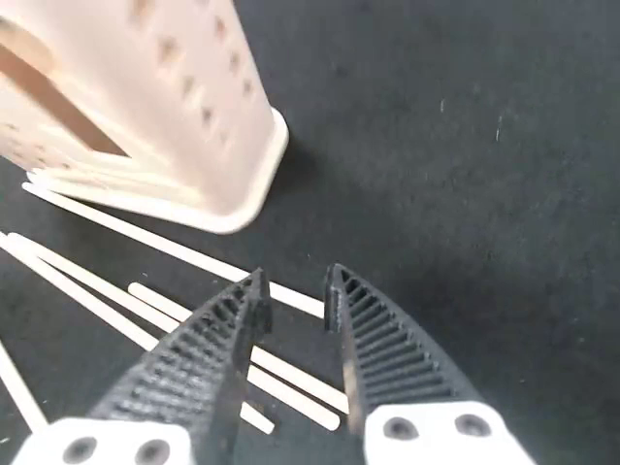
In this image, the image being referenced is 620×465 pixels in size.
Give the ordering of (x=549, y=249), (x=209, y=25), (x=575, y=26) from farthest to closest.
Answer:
(x=575, y=26) → (x=549, y=249) → (x=209, y=25)

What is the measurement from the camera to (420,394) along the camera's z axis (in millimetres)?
88

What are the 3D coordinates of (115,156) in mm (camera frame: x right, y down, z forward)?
(-76, -29, 171)

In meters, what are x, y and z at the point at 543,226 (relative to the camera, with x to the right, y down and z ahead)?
(0.097, -0.002, 0.185)

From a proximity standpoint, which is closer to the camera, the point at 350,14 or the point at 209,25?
the point at 209,25

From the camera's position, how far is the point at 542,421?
15.8cm

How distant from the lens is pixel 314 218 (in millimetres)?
210

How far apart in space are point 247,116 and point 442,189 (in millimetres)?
94

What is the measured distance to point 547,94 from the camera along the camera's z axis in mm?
209

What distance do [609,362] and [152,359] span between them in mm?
158

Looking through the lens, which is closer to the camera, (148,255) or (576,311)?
(576,311)

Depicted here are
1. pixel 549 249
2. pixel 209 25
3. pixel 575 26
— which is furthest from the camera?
pixel 575 26

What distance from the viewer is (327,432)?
0.172 m

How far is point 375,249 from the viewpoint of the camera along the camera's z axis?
19.7 centimetres

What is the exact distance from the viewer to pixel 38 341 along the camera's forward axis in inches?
8.51

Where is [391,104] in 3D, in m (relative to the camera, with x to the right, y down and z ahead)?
(0.042, -0.066, 0.226)

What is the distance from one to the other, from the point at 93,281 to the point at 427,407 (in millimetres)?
193

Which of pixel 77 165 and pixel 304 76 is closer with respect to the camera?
pixel 77 165

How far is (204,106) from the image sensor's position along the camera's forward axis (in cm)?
16.1

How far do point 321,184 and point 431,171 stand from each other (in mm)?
52

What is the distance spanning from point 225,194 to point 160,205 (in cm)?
4.5

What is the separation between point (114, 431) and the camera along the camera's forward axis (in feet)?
0.245

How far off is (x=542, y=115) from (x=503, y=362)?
11.5 centimetres
